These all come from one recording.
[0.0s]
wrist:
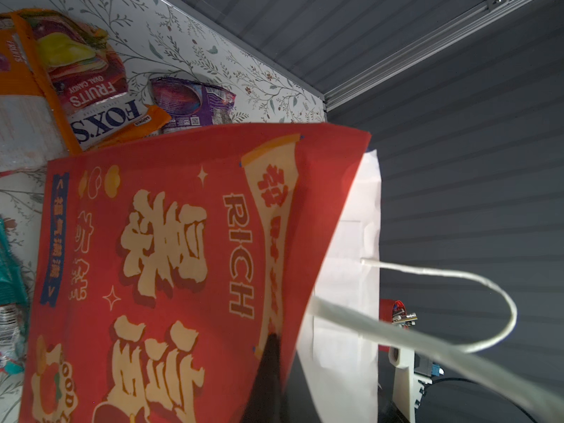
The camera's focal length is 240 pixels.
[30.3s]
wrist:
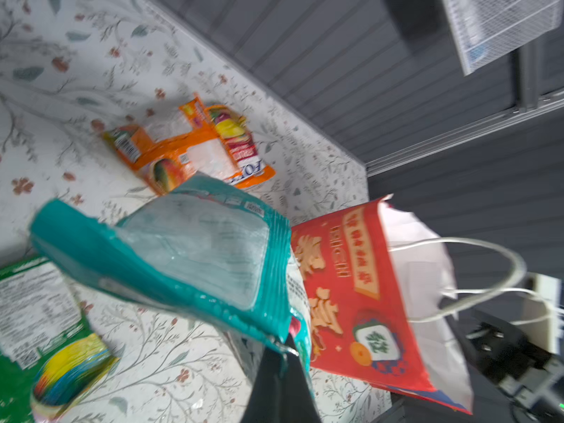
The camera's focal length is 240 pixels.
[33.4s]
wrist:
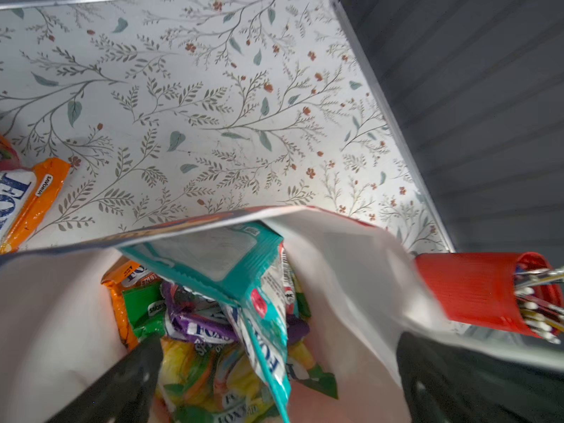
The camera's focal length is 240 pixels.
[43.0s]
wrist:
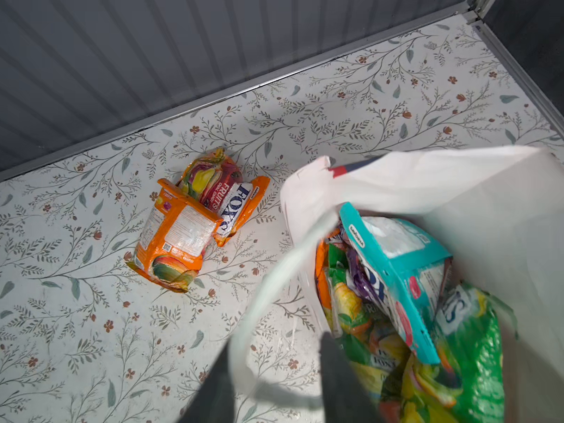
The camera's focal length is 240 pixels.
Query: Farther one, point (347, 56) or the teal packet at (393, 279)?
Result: point (347, 56)
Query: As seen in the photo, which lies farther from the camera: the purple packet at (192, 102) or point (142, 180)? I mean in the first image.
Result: the purple packet at (192, 102)
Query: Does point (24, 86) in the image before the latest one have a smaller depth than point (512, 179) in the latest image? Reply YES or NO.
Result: NO
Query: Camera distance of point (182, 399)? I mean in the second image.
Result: 30.7 centimetres
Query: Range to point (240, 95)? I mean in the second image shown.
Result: 50.3 centimetres
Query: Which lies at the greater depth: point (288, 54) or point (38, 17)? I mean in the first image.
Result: point (288, 54)
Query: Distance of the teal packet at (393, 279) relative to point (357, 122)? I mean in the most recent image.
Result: 33.1 centimetres
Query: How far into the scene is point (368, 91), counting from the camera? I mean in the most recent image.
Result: 47.1 centimetres
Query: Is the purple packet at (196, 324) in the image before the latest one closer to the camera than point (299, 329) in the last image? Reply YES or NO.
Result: YES
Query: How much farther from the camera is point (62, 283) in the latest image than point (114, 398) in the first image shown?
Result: 29.0 centimetres
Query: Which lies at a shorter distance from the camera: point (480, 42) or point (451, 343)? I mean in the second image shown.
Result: point (451, 343)
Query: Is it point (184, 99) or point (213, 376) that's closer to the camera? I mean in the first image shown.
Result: point (213, 376)
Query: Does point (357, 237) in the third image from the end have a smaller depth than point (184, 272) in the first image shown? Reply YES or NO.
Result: NO
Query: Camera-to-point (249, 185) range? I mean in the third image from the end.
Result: 43.9 centimetres
